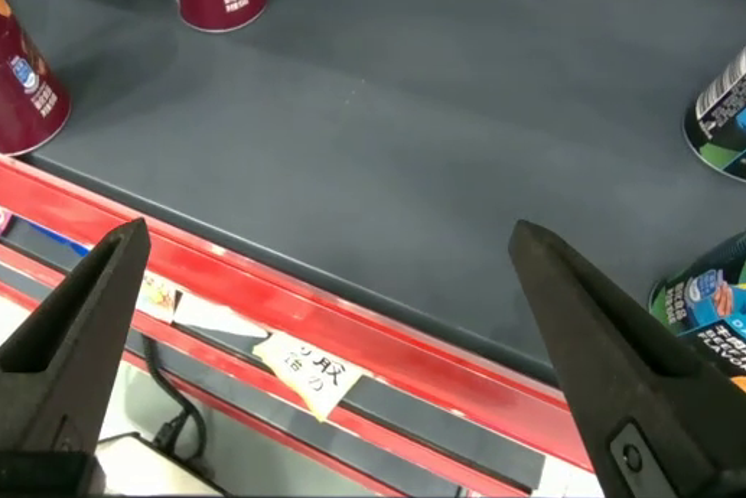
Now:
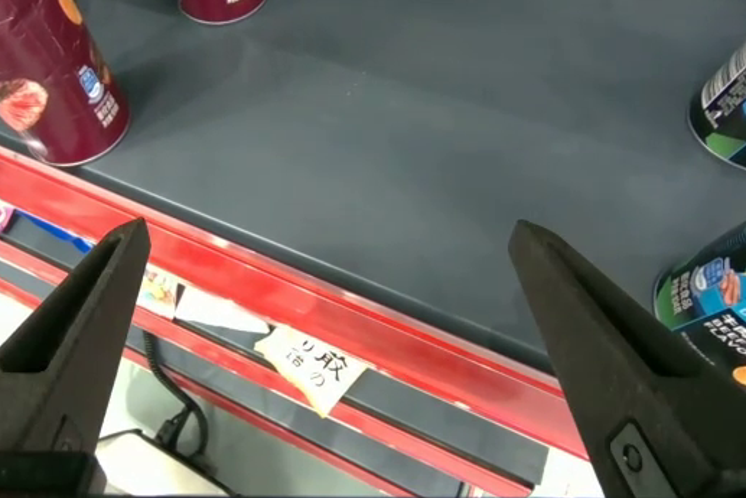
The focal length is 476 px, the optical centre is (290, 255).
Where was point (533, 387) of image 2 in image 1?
[529, 396]
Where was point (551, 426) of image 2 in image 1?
[547, 434]
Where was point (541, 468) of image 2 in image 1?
[538, 473]
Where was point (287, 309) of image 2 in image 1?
[284, 316]
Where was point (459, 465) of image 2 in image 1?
[455, 469]
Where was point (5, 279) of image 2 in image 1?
[2, 281]
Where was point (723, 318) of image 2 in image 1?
[716, 329]
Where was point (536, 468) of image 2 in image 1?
[532, 473]
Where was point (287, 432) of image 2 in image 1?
[285, 435]
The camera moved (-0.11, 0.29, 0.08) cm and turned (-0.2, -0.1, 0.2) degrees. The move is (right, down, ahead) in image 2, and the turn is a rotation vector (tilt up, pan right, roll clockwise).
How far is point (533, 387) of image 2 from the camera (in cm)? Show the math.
In image 1: (529, 396)
Lens distortion: small
Corrected for the turn = (529, 396) rotated by (0.2, 0.1, -0.2) degrees = (530, 393)
Disparity in y = 393 - 387 = 6 px, too small to triangulate
Depth by eye: about 20.8 cm
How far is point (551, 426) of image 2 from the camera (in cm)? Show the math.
In image 1: (547, 434)
Lens distortion: small
Corrected for the turn = (547, 434) rotated by (0.2, 0.1, -0.2) degrees = (548, 431)
Disparity in y = 431 - 426 = 5 px, too small to triangulate
Depth by eye: about 21.7 cm
